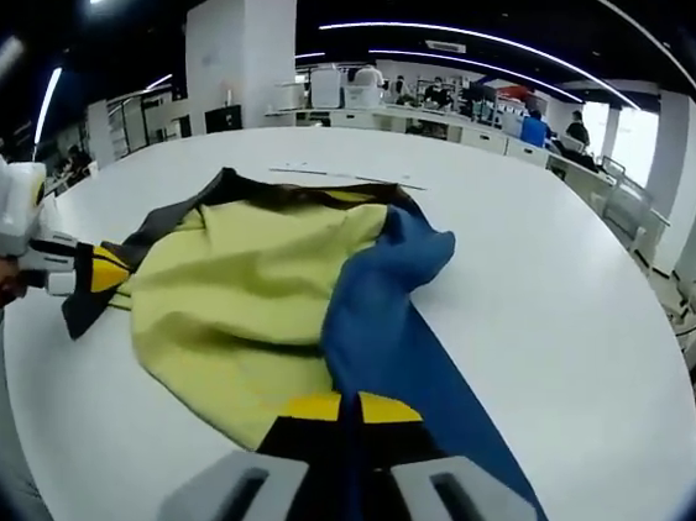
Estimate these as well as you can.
[request] camera-to-dark sleeve at pixel (158, 220) minus camera-to-white table at pixel (554, 277)?
[a] 10 centimetres
[b] 15 centimetres
[c] 6 centimetres
[reply] [c]
[request] Tell me how far into the scene the blue sleeve at pixel (393, 324) sits, measured from the camera.
[a] 2 centimetres
[b] 14 centimetres
[c] 4 centimetres
[d] 8 centimetres
[reply] [b]
[request] Tell me the distance between the camera and pixel (367, 120).
[a] 602 centimetres
[b] 344 centimetres
[c] 197 centimetres
[d] 1054 centimetres
[reply] [c]
[request] Okay, pixel (132, 366) versus pixel (161, 103): which one's closer to the camera?
[a] pixel (161, 103)
[b] pixel (132, 366)
[reply] [b]
[request] What distance separates the white table at pixel (554, 277) from the dark sleeve at pixel (158, 220)?
[a] 26 centimetres
[b] 49 centimetres
[c] 14 centimetres
[reply] [b]
